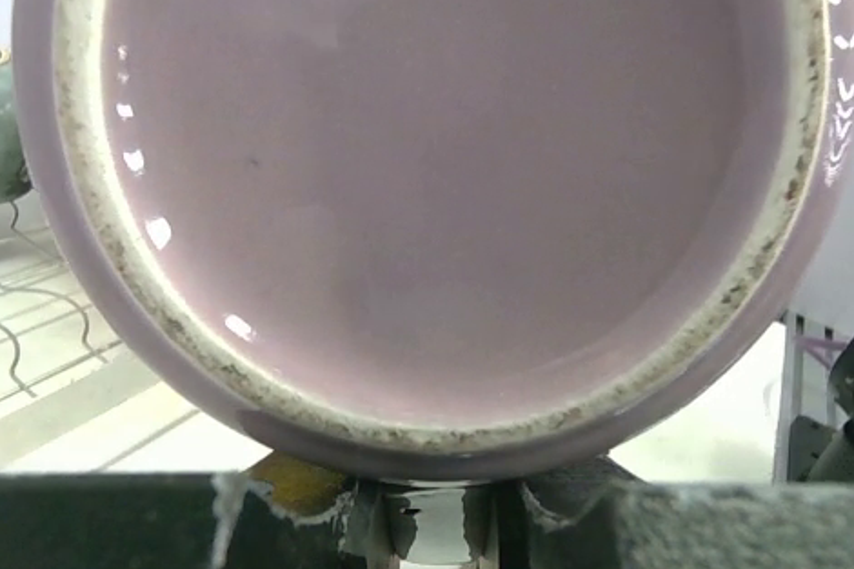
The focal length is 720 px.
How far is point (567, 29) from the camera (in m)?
0.073
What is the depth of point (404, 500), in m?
0.094
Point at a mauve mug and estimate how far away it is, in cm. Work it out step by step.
Location: (436, 135)
Opposite edges: (28, 153), (845, 153)
Span in pixels = 845 - 28 = 817 px
Physical span: about 8.4 cm
Distance from the camera = focal length * physical span / span in pixels = 720 * 8.4 / 817 = 7.4 cm
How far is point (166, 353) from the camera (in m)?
0.075
